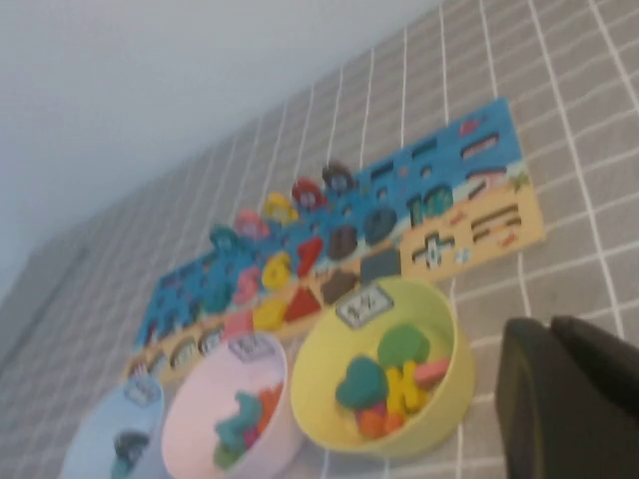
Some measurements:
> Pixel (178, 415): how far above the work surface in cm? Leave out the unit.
4.0
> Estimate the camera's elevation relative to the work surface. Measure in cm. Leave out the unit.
29.7
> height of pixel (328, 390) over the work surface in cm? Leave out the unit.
1.8
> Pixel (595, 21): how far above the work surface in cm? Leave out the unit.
0.0
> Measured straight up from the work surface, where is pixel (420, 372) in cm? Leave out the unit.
2.0
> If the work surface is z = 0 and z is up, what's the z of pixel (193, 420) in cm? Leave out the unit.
2.8
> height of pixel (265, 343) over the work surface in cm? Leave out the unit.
3.5
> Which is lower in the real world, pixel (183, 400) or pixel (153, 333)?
pixel (153, 333)
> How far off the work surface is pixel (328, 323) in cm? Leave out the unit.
4.1
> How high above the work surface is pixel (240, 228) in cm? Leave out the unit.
2.6
